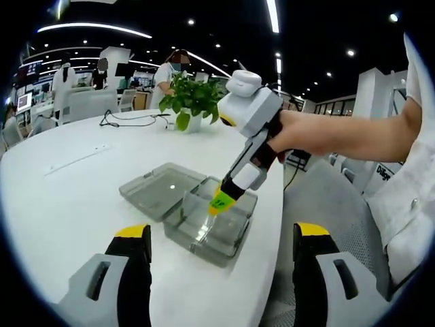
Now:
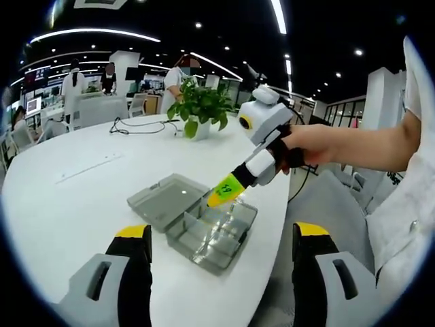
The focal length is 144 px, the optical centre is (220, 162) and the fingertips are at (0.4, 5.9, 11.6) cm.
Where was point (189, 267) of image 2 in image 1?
[190, 258]
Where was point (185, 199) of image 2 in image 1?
[181, 188]
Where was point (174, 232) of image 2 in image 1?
[172, 221]
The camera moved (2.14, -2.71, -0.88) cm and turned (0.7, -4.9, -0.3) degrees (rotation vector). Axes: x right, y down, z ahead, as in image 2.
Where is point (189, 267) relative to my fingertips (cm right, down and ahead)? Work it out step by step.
Same point in image 1: (190, 258)
Lens distortion: too large to triangulate
Estimated depth ≈ 18.9 cm
Right of the camera ≈ -5.2 cm
Down from the camera ≈ 17.5 cm
Offset = (right, down, depth) − fingertips = (-5.2, 17.5, 18.9) − (0.4, 5.9, 11.6) = (-5.6, 11.6, 7.3) cm
Between the fingers? no
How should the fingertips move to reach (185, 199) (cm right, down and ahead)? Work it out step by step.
Same point in image 1: (181, 188)
Lens distortion: too large to triangulate
Estimated depth ≈ 30.6 cm
Right of the camera ≈ -7.7 cm
Down from the camera ≈ 8.3 cm
Offset = (right, down, depth) − fingertips = (-7.7, 8.3, 30.6) − (0.4, 5.9, 11.6) = (-8.1, 2.4, 19.0) cm
Between the fingers? no
